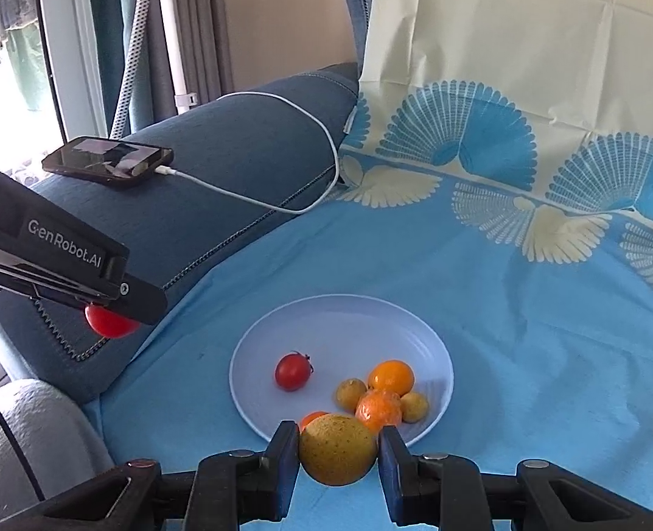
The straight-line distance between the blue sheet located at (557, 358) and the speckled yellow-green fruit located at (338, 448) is 37.6 cm.
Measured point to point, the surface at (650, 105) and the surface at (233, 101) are 61.2 cm apart.
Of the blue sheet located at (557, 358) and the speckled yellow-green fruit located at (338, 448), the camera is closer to the speckled yellow-green fruit.
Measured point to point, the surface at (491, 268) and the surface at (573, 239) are 15.6 cm apart.
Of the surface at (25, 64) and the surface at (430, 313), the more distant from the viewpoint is the surface at (25, 64).
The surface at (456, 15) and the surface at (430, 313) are 48.4 cm apart.
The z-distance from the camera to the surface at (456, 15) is 62.5 cm.
